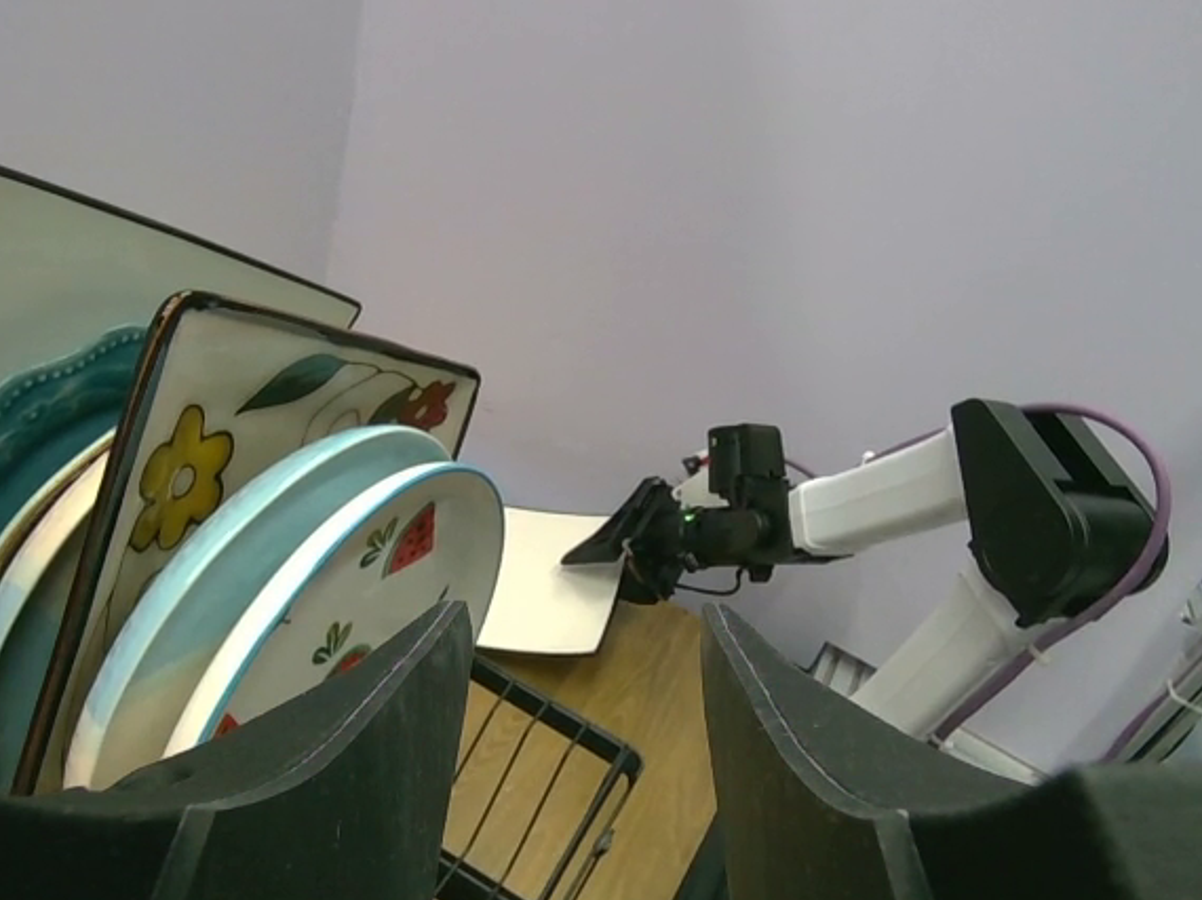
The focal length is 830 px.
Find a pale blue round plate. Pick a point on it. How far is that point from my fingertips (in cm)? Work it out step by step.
Where the fingertips would meet: pixel (581, 620), depth ≈ 14.9 cm
Pale blue round plate: pixel (192, 605), depth ≈ 23.7 cm
Forward = object depth - fingertip depth = 23.7 - 14.9 = 8.8 cm
Right of the fingertips ≈ -11.6 cm
Down from the fingertips ≈ 0.7 cm
Distance = sqrt(forward^2 + right^2 + down^2) = sqrt(8.8^2 + (-11.6)^2 + 0.7^2) = 14.6 cm
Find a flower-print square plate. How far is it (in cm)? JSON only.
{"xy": [239, 384], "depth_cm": 26.1}
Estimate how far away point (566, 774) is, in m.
0.699
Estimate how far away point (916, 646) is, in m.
0.534
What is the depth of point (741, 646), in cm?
11.7
